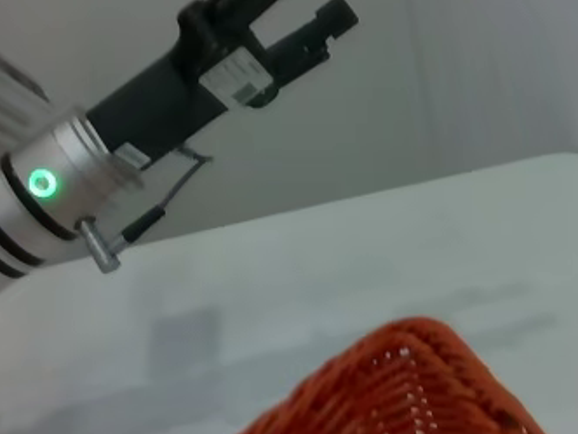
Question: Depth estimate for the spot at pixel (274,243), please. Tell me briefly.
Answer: About 0.887 m from the camera.

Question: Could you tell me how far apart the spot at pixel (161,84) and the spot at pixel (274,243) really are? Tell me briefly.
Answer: roughly 0.322 m

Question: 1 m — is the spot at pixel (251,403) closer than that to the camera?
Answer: yes

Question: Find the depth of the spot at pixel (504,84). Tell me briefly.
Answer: About 1.068 m from the camera.

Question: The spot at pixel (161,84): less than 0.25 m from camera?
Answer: no

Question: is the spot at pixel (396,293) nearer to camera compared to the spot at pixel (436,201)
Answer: yes

